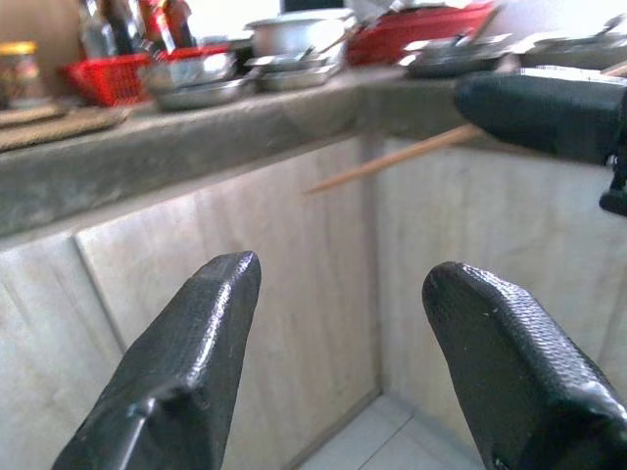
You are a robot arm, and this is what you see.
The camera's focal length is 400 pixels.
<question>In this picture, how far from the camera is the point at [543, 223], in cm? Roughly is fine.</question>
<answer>57</answer>
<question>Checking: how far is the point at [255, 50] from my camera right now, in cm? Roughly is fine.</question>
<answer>91</answer>
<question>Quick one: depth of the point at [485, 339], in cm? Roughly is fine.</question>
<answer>7</answer>
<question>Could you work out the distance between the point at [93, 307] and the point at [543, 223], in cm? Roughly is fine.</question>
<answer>63</answer>
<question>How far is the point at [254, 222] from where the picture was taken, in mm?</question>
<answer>651</answer>
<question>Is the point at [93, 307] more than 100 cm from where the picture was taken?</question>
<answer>No</answer>
